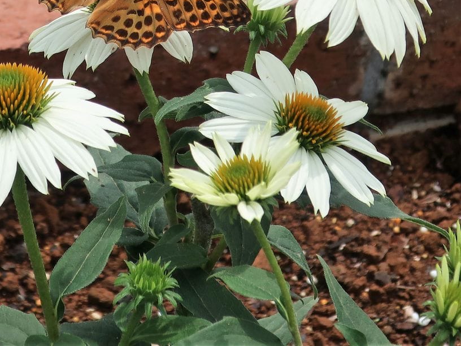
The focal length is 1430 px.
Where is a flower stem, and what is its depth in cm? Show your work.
Pixel: (34, 253)
Edge pixels: (17, 167), (55, 341)
Span in the image = sqrt((55 - 17)^2 + (341 - 167)^2) = 178 px
Actual span: about 5.5 cm
Distance = focal length * actual span / span in the image = 1430 * 5.5 / 178 = 44.2 cm
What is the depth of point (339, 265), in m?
0.590
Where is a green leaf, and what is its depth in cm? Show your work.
Pixel: (377, 208)
Edge pixels: (332, 192), (446, 231)
Span in the image = sqrt((446 - 332)^2 + (231 - 192)^2) = 120 px
Actual span: about 3.8 cm
Distance = focal length * actual span / span in the image = 1430 * 3.8 / 120 = 45.3 cm
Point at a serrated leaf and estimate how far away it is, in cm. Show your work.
Pixel: (88, 252)
Edge pixels: (53, 299), (123, 198)
Span in the image = sqrt((123 - 53)^2 + (299 - 198)^2) = 123 px
Actual span: about 3.9 cm
Distance = focal length * actual span / span in the image = 1430 * 3.9 / 123 = 45.3 cm
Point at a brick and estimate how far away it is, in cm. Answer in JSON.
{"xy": [7, 13], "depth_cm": 60.3}
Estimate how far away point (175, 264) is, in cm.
45.6
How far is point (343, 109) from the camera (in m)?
0.452
